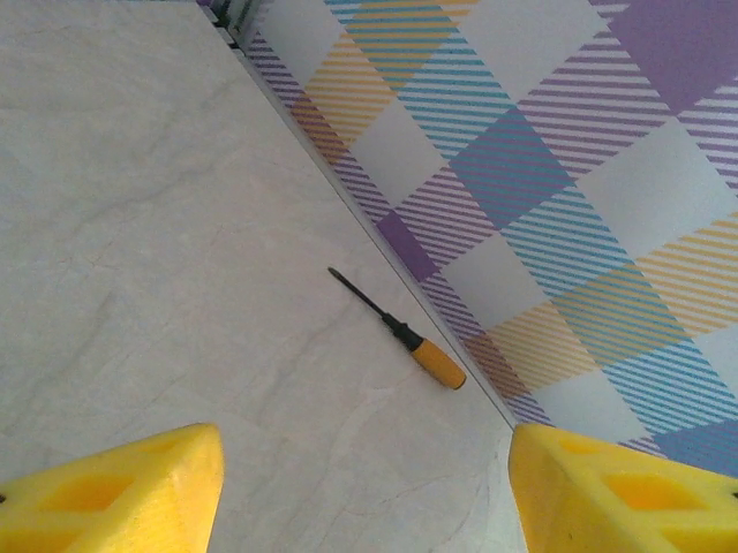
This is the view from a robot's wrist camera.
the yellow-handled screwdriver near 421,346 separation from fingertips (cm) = 32.2
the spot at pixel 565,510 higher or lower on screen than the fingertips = lower
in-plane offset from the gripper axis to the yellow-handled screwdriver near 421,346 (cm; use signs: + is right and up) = [5.3, -16.3]
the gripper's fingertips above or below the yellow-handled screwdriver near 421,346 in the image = below
